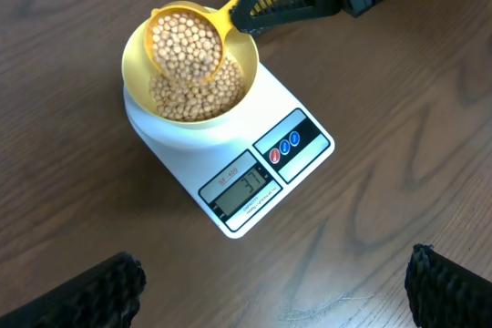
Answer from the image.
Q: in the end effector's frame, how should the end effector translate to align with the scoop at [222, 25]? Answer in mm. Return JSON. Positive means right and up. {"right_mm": -41, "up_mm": 68}
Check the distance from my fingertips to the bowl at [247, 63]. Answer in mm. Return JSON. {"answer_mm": 237}
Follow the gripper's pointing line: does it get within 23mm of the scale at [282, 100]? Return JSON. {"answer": true}
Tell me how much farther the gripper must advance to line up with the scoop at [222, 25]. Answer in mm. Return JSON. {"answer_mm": 184}
